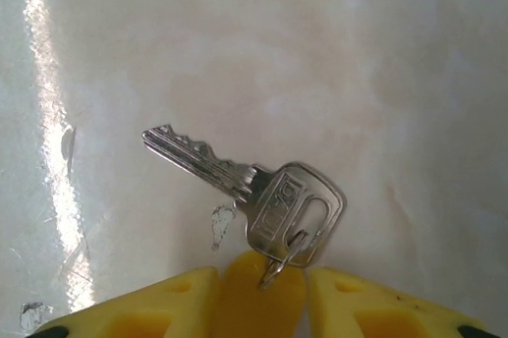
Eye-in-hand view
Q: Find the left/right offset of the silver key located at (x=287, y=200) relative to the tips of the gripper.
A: 0.6 cm right
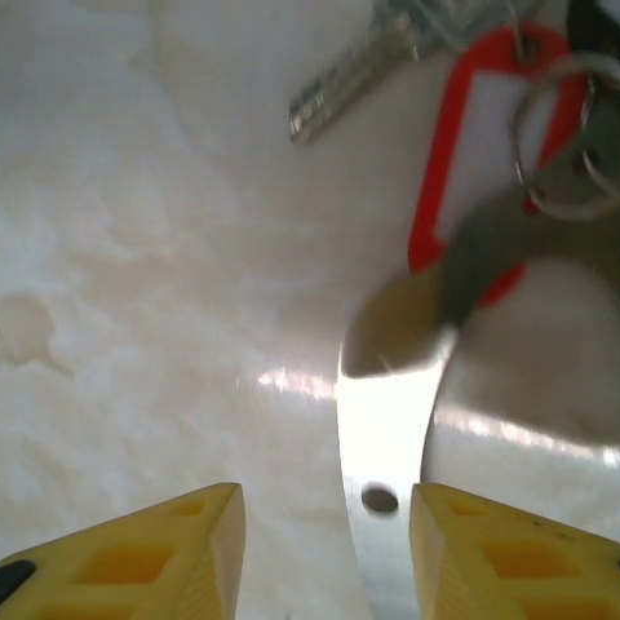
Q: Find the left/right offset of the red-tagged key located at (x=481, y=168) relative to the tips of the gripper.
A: 2.7 cm right
